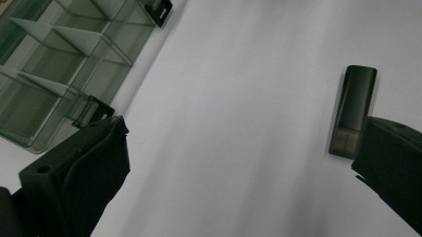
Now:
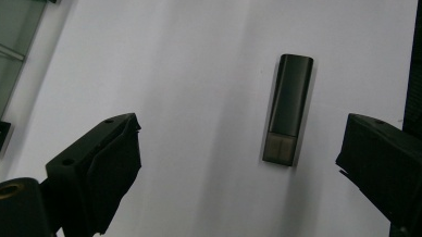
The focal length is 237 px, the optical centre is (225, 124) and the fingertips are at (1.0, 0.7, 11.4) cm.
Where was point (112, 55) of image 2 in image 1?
[200, 64]
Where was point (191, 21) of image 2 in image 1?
[268, 41]
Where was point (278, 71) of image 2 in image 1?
[345, 79]
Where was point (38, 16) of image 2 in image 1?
[147, 35]
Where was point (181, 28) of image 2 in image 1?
[258, 46]
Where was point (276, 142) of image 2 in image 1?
[342, 136]
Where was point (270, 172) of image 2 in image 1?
[335, 163]
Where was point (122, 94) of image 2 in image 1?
[205, 93]
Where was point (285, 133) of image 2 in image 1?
[351, 128]
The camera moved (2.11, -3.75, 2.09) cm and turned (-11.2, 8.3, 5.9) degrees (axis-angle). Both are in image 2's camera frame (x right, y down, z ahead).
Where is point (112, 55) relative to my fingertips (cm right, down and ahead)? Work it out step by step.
Same point in image 1: (200, 64)
Lens distortion: small
With the camera's turn undone = (200, 64) rotated by (11.2, -8.3, -5.9) degrees = (152, 14)
Disparity in y = 14 - 55 = -41 px
Pixels from centre = 14 - 124 = -110 px
Depth = (focal length * move down - pixels from centre * move ahead) / disparity = (237 * (-3.75) - (-110) * 2.09) / (-41) = (-888.75 - (-229.9)) / (-41) = -658.85 / (-41) = 16.1 cm
Right of the camera = (x - centre x) * depth / focal length = (112 - 225) * 16.1 / 237 = -7.7 cm
Down from the camera = (y - centre y) * depth / focal length = (55 - 124) * 16.1 / 237 = -4.7 cm
Offset = (right, down, depth) - fingertips = (-7.7, -4.7, 16.1) - (1.0, 0.7, 11.4) = (-8.7, -5.4, 4.7) cm
If I closed now, would that point be between the fingertips? no
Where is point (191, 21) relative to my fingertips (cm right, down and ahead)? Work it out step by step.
Same point in image 1: (268, 41)
Lens distortion: small
With the camera's turn undone = (268, 41) rotated by (11.2, -8.3, -5.9) degrees = (224, -17)
Disparity in y = -17 - 21 = -38 px
Pixels from centre = -17 - 124 = -141 px
Depth = (focal length * move down - pixels from centre * move ahead) / disparity = (237 * (-3.75) - (-141) * 2.09) / (-38) = (-888.75 - (-294.69)) / (-38) = -594.06 / (-38) = 15.6 cm
Right of the camera = (x - centre x) * depth / focal length = (191 - 225) * 15.6 / 237 = -2.2 cm
Down from the camera = (y - centre y) * depth / focal length = (21 - 124) * 15.6 / 237 = -6.8 cm
Offset = (right, down, depth) - fingertips = (-2.2, -6.8, 15.6) - (1.0, 0.7, 11.4) = (-3.2, -7.5, 4.2) cm
If I closed now, would that point be between the fingertips? no
